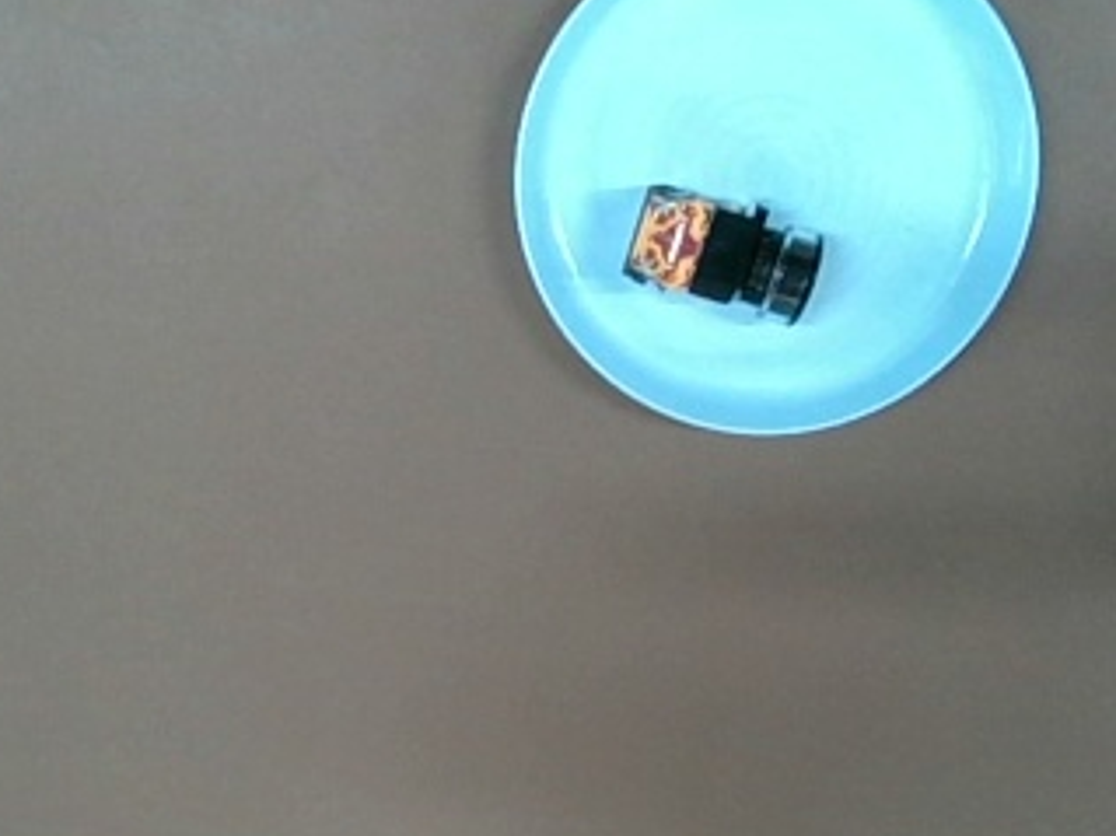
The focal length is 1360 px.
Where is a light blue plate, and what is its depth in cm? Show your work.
Location: (799, 61)
Endpoints: (519, 169), (1037, 169)
Span in pixels = 1037 - 519 = 518 px
True span ≈ 18.5 cm
Depth = focal length · true span / span in pixels = 1360 · 18.5 / 518 = 48.6 cm
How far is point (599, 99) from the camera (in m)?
0.49
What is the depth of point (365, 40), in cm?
49.8
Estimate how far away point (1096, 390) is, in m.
0.52
